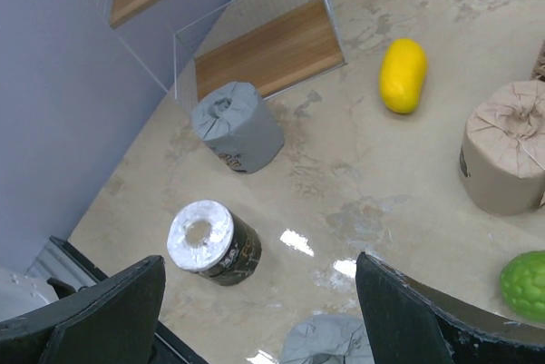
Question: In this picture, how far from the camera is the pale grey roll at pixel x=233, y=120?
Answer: 20.0 in.

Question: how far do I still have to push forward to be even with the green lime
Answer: 3.9 in.

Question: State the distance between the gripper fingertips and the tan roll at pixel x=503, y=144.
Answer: 12.8 in.

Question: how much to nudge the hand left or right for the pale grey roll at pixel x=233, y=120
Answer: Left 1.6 in.

